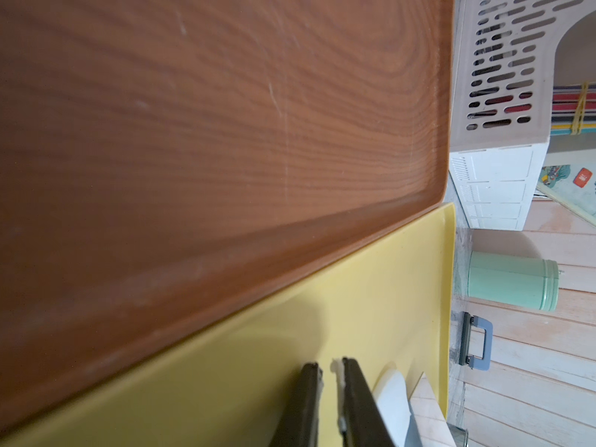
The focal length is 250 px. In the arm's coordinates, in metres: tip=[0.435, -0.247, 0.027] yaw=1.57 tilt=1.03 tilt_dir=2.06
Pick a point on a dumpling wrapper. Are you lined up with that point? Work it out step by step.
Dumpling wrapper: at (392, 390)
Going straight down, the gripper lands at: (317, 365)
Error right in the picture ≈ 0.080 m
Error up in the picture ≈ -0.055 m
Picture right, in the arm's axes = (cos(yaw), sin(yaw)) = (cos(1.57), sin(1.57)) = (0.001, 1.000)
Picture up, in the arm's axes = (-sin(yaw), cos(yaw)) = (-1.000, 0.001)
Move = error right × picture right + error up × picture up = 0.080 × (0.001, 1.000) + (-0.055) × (-1.000, 0.001) = (0.055, 0.080) m
Goal = tip + move = (0.435, -0.247) + (0.055, 0.080) = (0.490, -0.167) m
Length of the move = √(0.055² + 0.080²) = 0.097 m
Lined up (within 0.02 m)? 0.097 ≥ 0.02, so no
